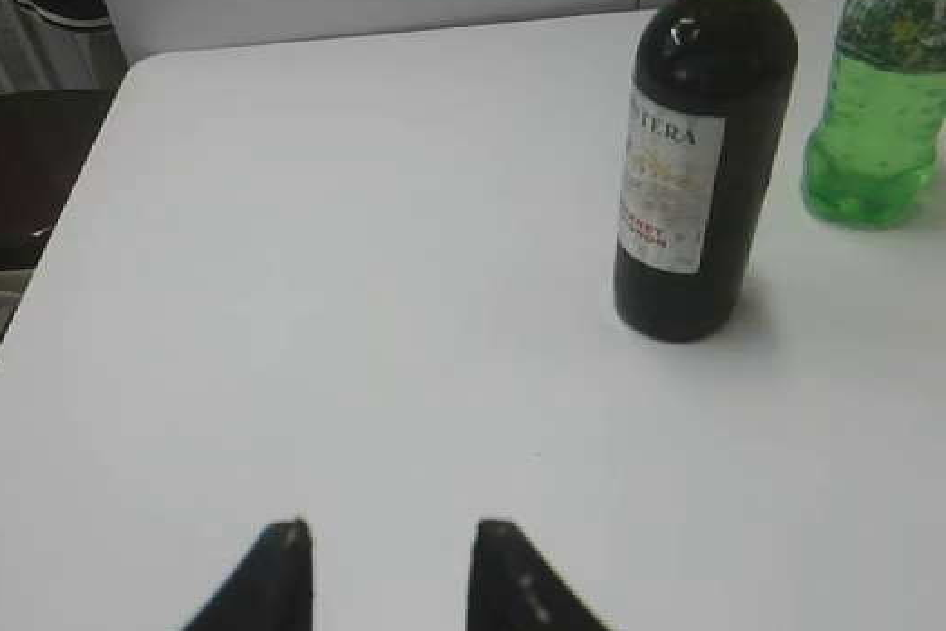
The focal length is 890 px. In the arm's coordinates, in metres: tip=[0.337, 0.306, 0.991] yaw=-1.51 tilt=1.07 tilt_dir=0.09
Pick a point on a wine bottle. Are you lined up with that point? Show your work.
Wine bottle: pixel (718, 51)
Going straight down, the gripper lands: below the picture
Error right in the picture ≈ 0.126 m
Error up in the picture ≈ 0.264 m
Picture right, in the arm's axes = (cos(yaw), sin(yaw)) = (cos(-1.51), sin(-1.51)) = (0.061, -0.998)
Picture up, in the arm's axes = (-sin(yaw), cos(yaw)) = (0.998, 0.061)
Move = error right × picture right + error up × picture up = 0.126 × (0.061, -0.998) + 0.264 × (0.998, 0.061) = (0.271, -0.110) m
Target = tip + move = (0.337, 0.306) + (0.271, -0.110) = (0.608, 0.196) m
Length of the move = √(0.271² + (-0.110)²) = 0.292 m
Lined up (within 0.02 m)? 0.292 ≥ 0.02, so no
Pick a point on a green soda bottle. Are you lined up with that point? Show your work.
Green soda bottle: pixel (870, 152)
Going straight down, the gripper lands: below the picture
Error right in the picture ≈ 0.243 m
Error up in the picture ≈ 0.329 m
Picture right, in the arm's axes = (cos(yaw), sin(yaw)) = (cos(-1.51), sin(-1.51)) = (0.061, -0.998)
Picture up, in the arm's axes = (-sin(yaw), cos(yaw)) = (0.998, 0.061)
Move = error right × picture right + error up × picture up = 0.243 × (0.061, -0.998) + 0.329 × (0.998, 0.061) = (0.343, -0.222) m
Target = tip + move = (0.337, 0.306) + (0.343, -0.222) = (0.680, 0.084) m
Length of the move = √(0.343² + (-0.222)²) = 0.409 m
Lined up (within 0.02 m)? 0.409 ≥ 0.02, so no
